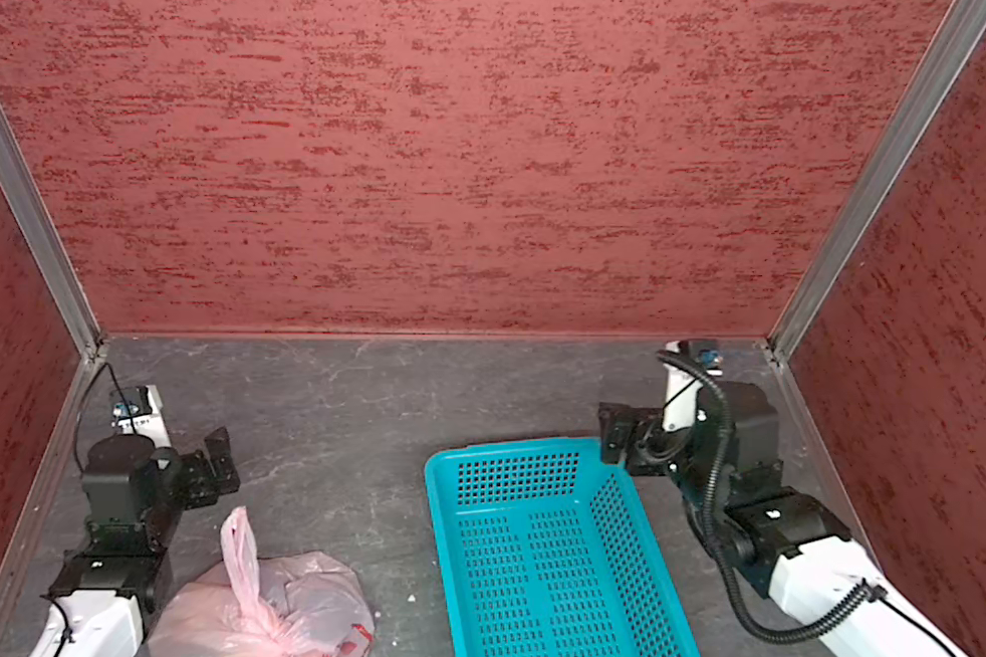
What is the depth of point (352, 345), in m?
1.252
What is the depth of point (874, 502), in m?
1.051
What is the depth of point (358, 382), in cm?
118.8
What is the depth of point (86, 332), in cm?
124.1
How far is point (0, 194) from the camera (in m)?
1.019
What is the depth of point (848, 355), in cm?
110.4
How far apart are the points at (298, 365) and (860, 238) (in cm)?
88.8
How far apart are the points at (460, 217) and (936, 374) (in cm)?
65.9
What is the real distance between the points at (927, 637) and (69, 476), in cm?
102.2
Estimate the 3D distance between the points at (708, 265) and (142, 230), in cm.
88.9
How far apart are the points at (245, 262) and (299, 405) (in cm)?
24.2
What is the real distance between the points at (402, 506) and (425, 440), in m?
0.123
